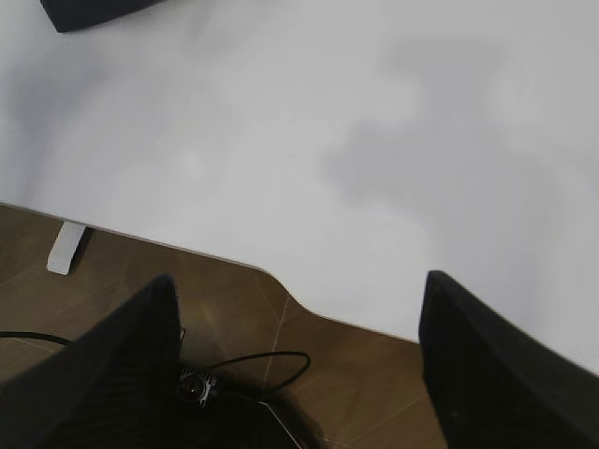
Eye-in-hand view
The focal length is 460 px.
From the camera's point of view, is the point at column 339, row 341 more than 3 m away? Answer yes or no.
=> no
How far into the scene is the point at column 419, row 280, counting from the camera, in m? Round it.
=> 0.37 m
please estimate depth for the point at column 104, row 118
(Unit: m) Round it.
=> 0.45 m
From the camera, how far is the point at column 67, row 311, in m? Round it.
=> 1.22 m
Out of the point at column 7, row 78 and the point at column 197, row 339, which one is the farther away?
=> the point at column 197, row 339
